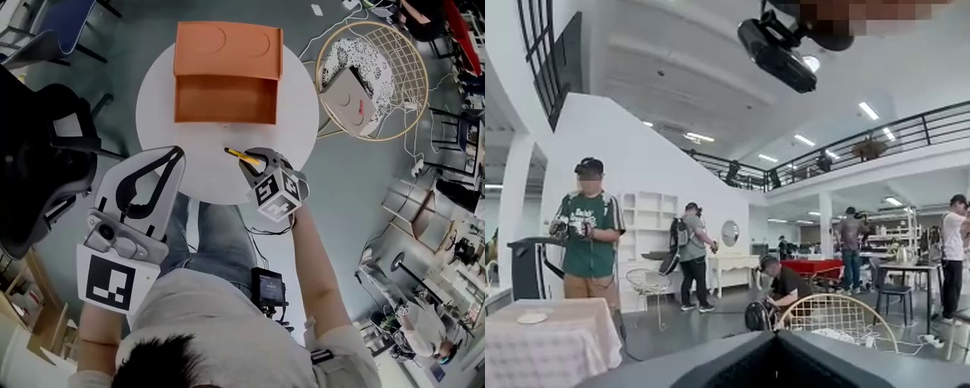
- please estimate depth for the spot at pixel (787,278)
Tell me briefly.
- Estimated at 2.04 meters.
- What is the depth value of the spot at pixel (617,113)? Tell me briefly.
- It's roughly 3.53 meters from the lens.
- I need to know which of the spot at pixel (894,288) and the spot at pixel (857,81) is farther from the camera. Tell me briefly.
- The spot at pixel (857,81) is deeper.
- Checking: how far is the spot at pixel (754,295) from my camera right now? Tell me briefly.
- 3.55 meters from the camera.
